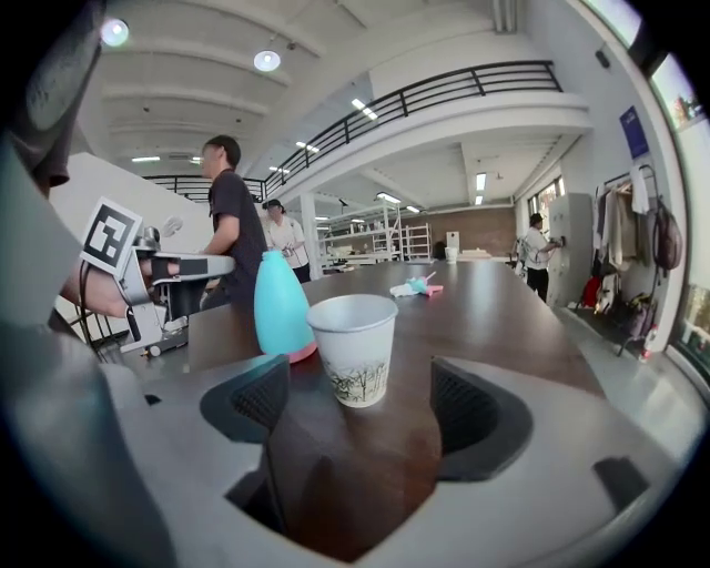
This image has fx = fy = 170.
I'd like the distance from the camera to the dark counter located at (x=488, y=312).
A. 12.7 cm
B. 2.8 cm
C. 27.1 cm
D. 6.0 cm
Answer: C.
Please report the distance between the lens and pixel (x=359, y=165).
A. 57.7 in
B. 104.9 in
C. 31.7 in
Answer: B.
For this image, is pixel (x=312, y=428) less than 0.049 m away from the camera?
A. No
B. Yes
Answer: A.
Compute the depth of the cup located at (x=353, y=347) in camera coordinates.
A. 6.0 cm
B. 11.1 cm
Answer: B.
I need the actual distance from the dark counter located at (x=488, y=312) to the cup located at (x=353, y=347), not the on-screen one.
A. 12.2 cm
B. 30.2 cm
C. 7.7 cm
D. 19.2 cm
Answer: B.
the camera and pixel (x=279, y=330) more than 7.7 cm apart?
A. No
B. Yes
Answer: B.
